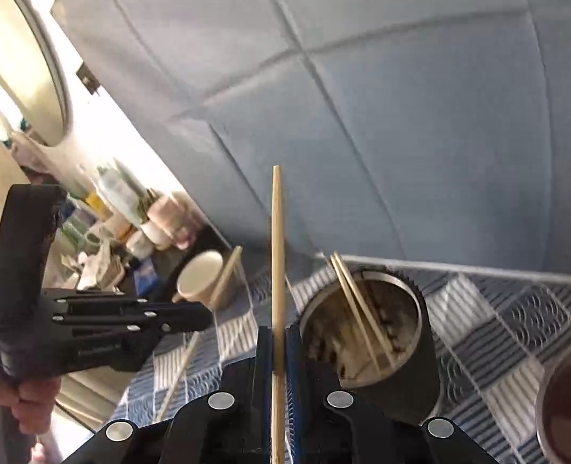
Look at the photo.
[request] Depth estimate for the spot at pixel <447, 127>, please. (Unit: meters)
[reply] around 0.259 m
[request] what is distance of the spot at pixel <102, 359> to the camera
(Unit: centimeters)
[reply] around 14.0 cm
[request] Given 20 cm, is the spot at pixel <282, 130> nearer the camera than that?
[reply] no
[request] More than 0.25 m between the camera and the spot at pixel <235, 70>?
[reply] yes
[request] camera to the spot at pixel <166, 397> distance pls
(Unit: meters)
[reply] around 0.461 m
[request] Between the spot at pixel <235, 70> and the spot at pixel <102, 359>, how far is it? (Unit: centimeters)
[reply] around 31.1 cm
